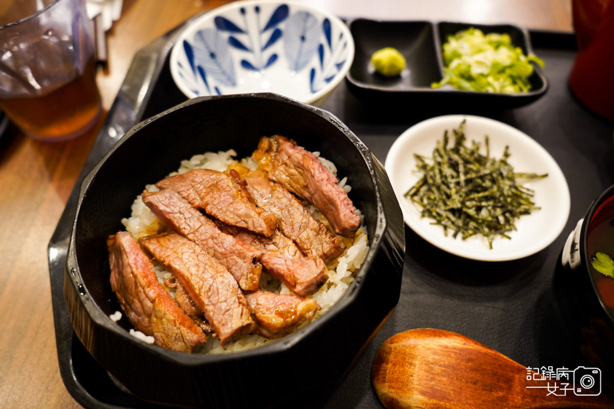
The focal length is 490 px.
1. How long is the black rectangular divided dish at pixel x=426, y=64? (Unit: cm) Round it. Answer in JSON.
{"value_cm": 14}
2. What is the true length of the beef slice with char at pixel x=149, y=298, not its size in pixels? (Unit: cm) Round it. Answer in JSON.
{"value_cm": 6}
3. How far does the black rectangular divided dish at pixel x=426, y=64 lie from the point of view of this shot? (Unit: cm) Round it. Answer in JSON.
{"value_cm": 36}
